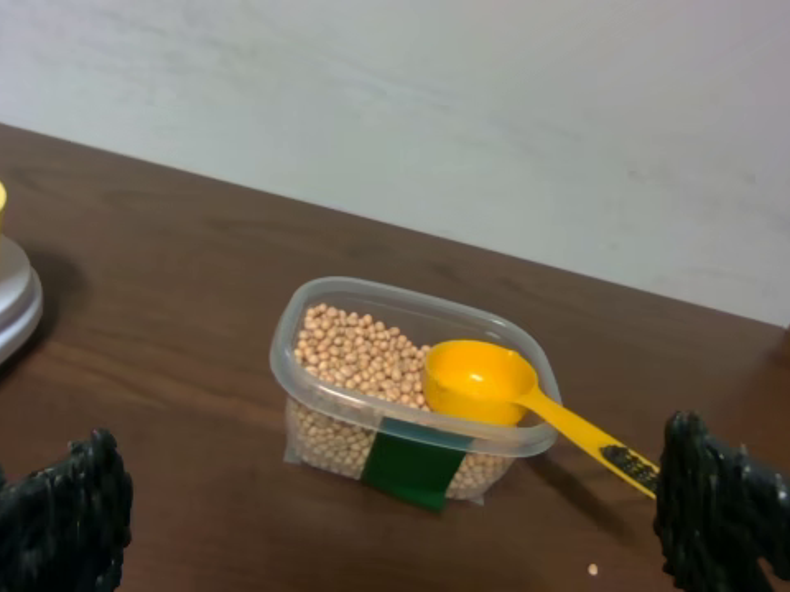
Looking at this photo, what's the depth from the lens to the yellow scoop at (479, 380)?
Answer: Around 31.7 centimetres.
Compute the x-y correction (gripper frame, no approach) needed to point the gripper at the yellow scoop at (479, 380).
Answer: It's 5.7 centimetres right and 10.8 centimetres down in the gripper's frame.
